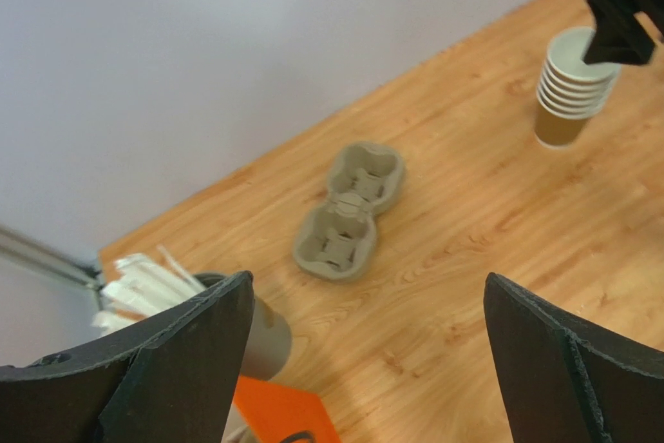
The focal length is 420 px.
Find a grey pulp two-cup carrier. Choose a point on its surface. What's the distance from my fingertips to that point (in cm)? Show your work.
Where the fingertips would meet: pixel (368, 286), depth ≈ 14.9 cm
Grey pulp two-cup carrier: pixel (349, 212), depth ≈ 57.8 cm
Forward = object depth - fingertip depth = 57.8 - 14.9 = 42.9 cm
Right of the fingertips ≈ -2.8 cm
Down from the fingertips ≈ -4.7 cm
Straight-line distance = √(forward² + right² + down²) = √(42.9² + (-2.8)² + (-4.7)²) = 43.2 cm
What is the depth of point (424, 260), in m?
0.598
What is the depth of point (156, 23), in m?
0.482
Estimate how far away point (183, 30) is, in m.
0.505
